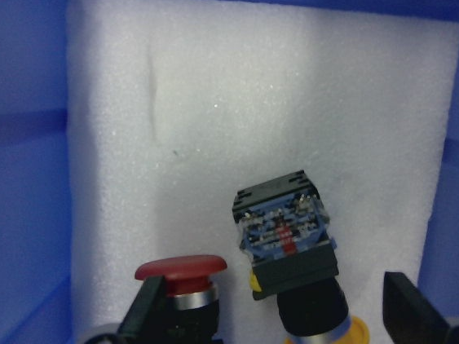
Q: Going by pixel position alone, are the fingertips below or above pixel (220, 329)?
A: above
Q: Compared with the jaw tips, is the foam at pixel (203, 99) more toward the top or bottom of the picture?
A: top
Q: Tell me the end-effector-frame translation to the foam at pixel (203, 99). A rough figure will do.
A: left 3 cm, up 8 cm, forward 4 cm
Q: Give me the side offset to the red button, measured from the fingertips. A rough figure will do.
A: left 4 cm
